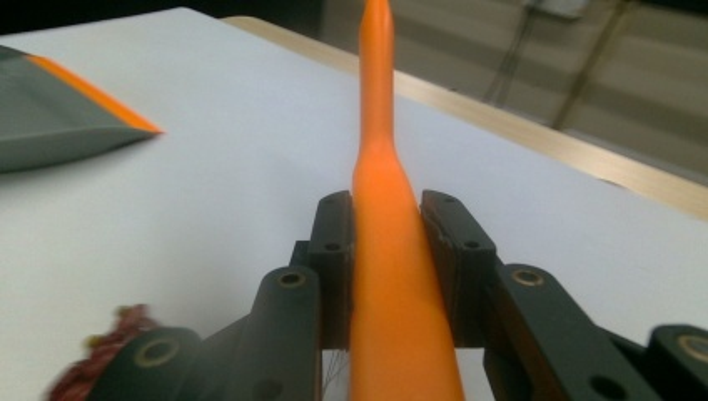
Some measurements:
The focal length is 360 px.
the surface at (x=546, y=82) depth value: 123 centimeters
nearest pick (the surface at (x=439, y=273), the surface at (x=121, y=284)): the surface at (x=439, y=273)
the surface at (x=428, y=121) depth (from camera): 32 centimeters
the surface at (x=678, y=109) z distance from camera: 109 centimeters
